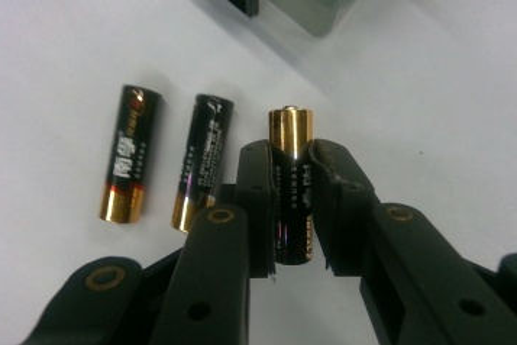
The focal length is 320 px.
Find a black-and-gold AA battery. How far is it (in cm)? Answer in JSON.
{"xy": [141, 100], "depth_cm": 10.9}
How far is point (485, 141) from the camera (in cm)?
11.7
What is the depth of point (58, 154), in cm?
12.3
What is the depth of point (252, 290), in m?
0.12
